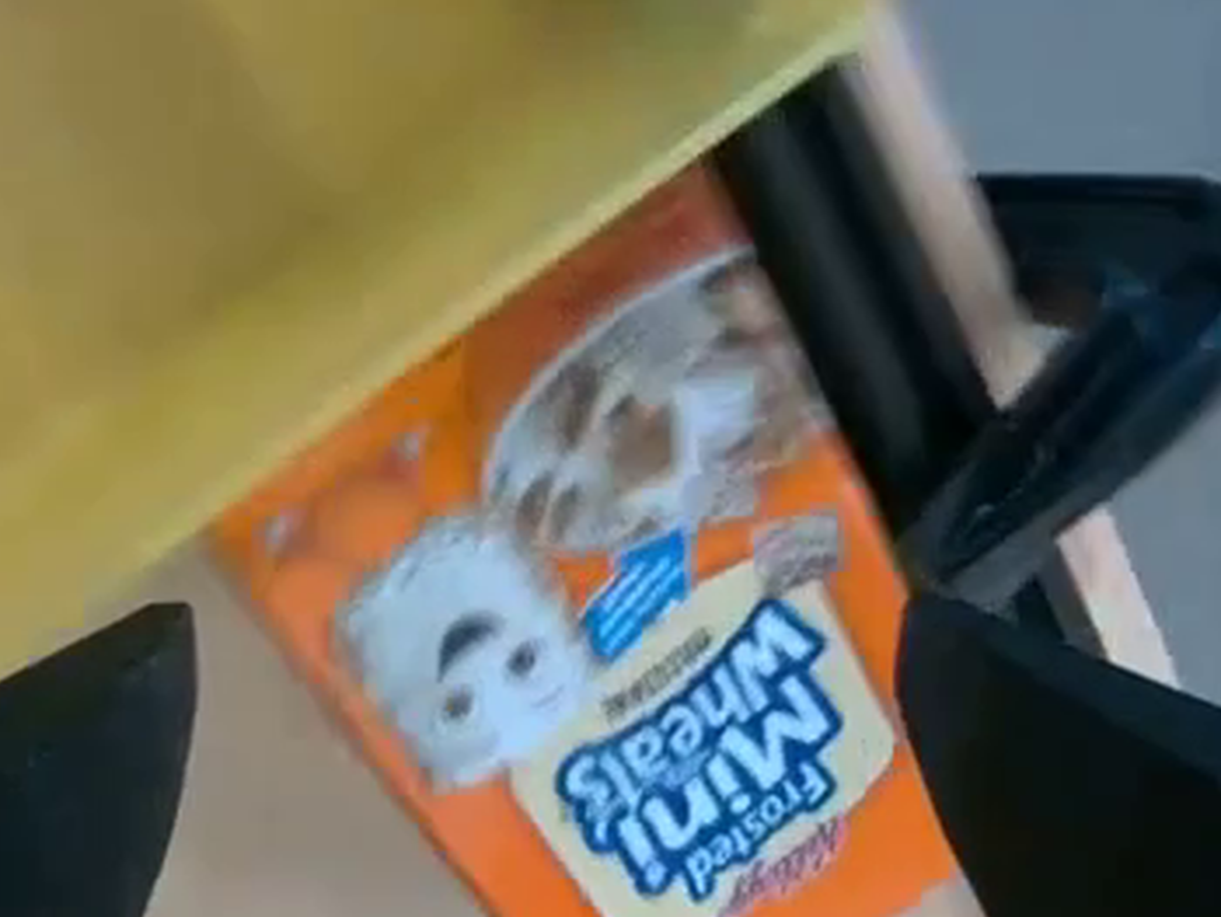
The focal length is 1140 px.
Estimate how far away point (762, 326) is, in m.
0.141
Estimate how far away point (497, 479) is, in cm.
13.3
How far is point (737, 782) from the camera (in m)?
0.158
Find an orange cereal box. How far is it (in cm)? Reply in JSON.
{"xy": [563, 563], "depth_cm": 13.9}
